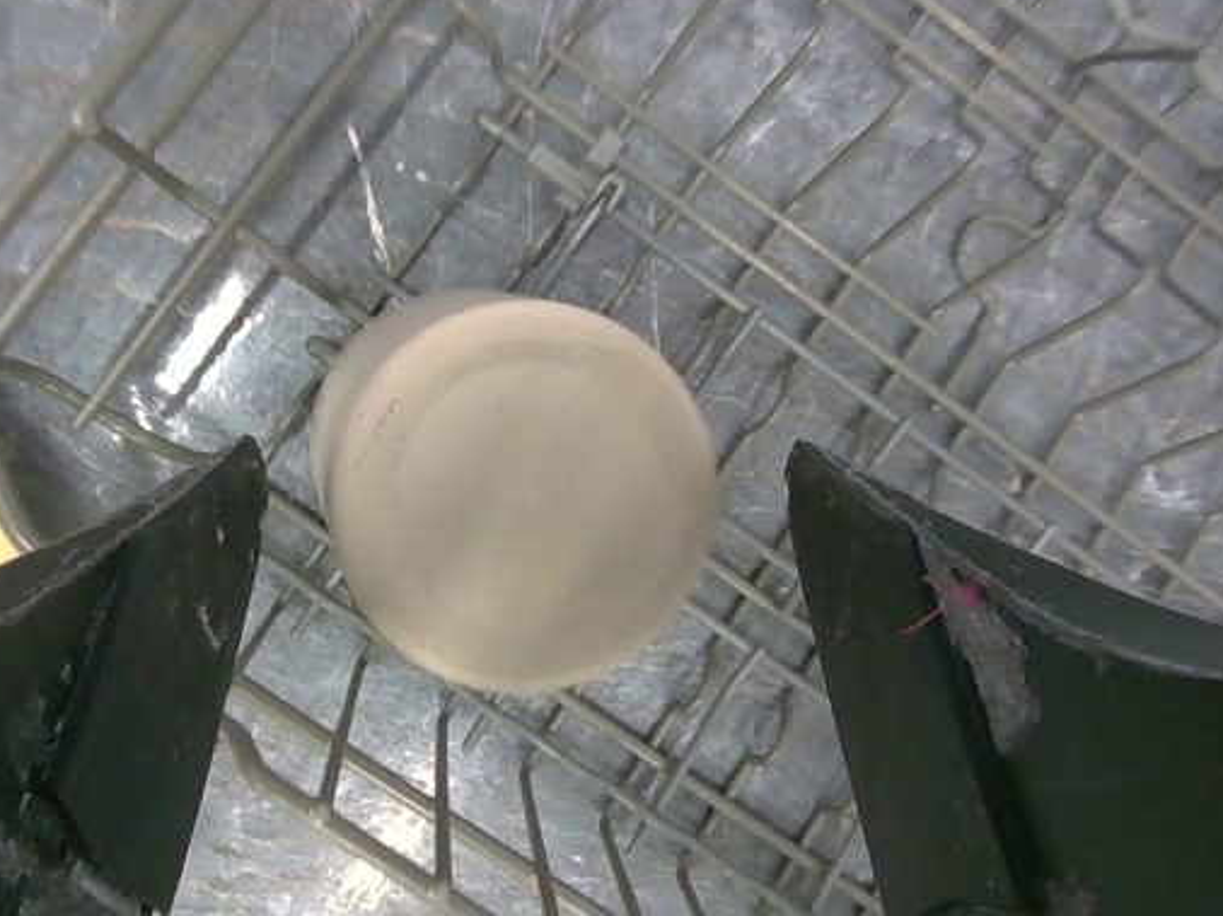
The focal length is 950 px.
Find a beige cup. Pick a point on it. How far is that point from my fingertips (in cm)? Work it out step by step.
Where the fingertips would meet: at (524, 470), depth ≈ 14.9 cm
Beige cup: at (511, 455), depth ≈ 14.2 cm
Ahead = object depth − fingertip depth = 14.2 − 14.9 = -0.7 cm
Right of the fingertips ≈ -0.2 cm
Down from the fingertips ≈ -0.3 cm
Total distance = √(ahead² + right² + down²) = √((-0.7)² + (-0.2)² + (-0.3)²) = 0.8 cm
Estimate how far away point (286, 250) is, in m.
0.279
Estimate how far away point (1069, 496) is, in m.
0.303
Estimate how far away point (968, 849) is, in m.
0.089
